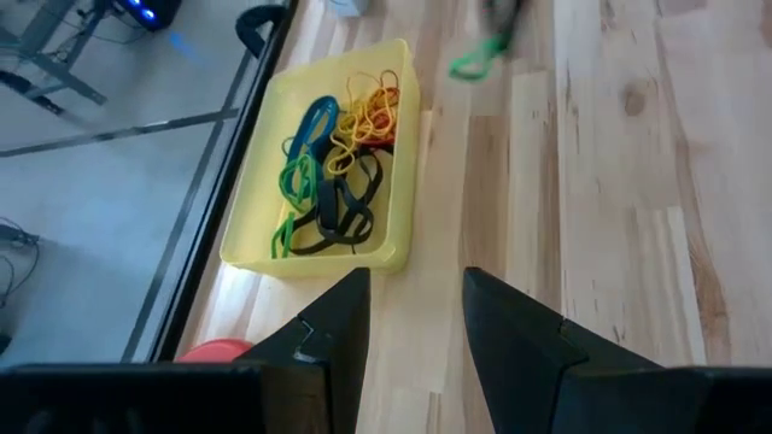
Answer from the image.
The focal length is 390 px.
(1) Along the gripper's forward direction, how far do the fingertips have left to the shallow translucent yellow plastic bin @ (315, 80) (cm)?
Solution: roughly 42.1 cm
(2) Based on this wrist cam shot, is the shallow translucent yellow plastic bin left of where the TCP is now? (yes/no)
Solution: yes
